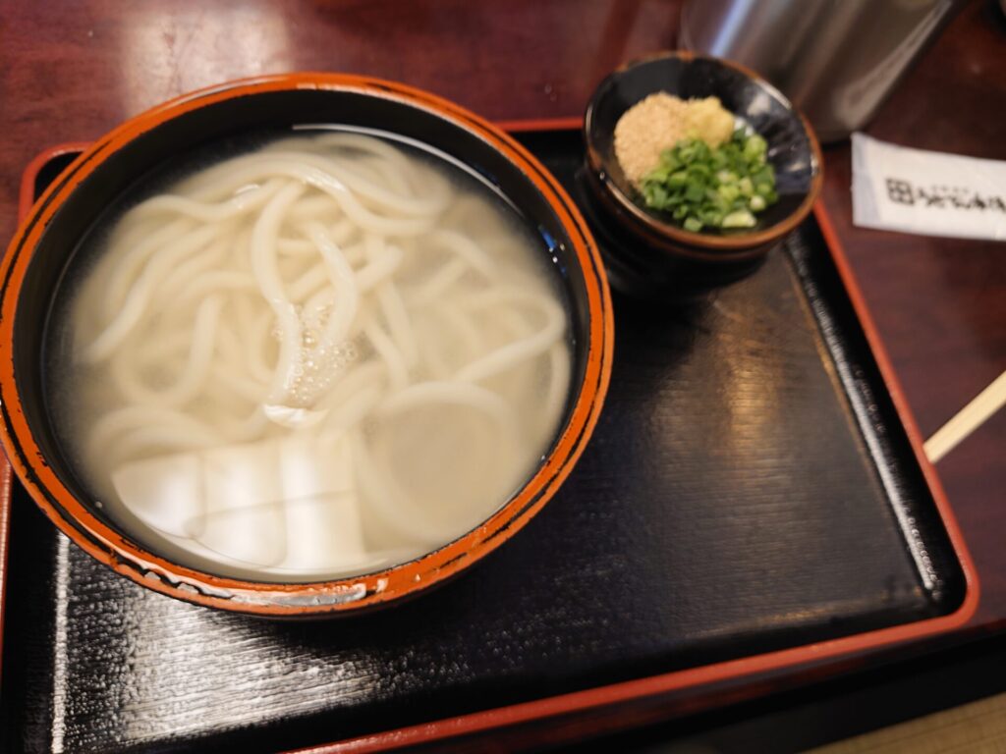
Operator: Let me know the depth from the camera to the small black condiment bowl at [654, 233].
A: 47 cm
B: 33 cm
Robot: B
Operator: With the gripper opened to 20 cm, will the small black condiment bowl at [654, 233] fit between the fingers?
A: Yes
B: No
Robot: A
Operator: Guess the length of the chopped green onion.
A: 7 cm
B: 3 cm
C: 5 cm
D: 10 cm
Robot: C
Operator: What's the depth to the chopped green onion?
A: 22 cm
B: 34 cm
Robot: B
